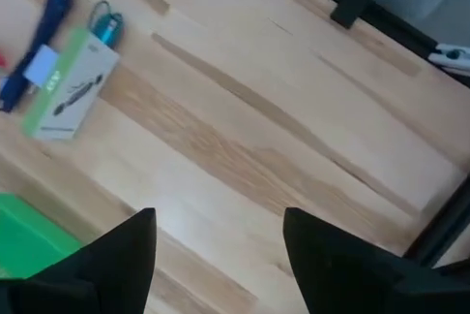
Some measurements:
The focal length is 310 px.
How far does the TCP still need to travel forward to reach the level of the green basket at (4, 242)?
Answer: 24.7cm.
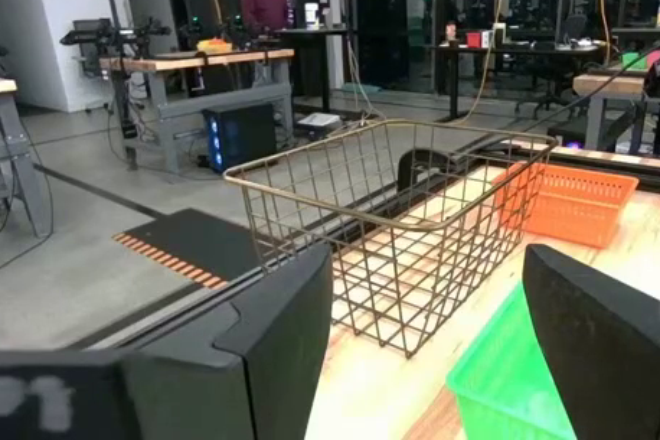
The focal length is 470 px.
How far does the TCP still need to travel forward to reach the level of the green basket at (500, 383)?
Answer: 15.4cm.
